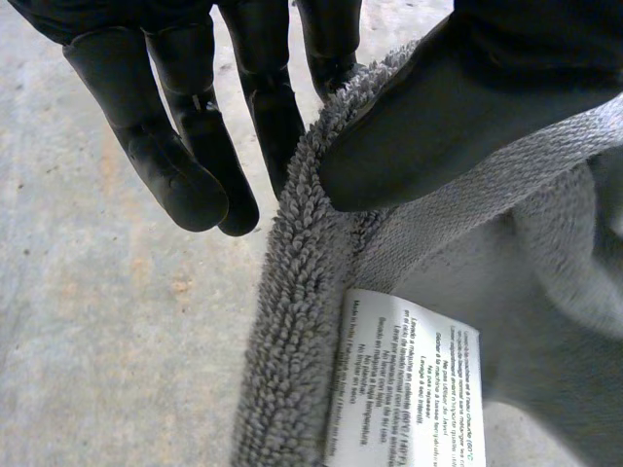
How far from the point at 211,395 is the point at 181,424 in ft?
0.169

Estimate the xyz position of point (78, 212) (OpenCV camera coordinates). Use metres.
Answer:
(-0.325, -0.034, 0.527)

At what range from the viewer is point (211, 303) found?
54.5cm

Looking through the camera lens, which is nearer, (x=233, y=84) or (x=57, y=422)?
(x=57, y=422)

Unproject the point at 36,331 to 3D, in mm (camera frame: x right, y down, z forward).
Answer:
(-354, 122, 486)

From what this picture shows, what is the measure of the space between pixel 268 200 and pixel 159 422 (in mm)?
347

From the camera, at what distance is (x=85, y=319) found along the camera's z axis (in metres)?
0.502

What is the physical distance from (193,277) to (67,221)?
18.6 cm

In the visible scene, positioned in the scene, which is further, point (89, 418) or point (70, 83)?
point (70, 83)

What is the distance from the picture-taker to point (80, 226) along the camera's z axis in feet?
1.719

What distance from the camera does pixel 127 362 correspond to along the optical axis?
0.504 metres

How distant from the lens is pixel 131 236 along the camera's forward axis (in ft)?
1.761

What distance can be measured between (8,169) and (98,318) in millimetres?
241

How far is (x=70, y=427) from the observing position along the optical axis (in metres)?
0.474

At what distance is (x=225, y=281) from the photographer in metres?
0.557

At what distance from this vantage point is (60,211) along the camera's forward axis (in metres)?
0.522

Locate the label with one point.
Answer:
[409, 390]
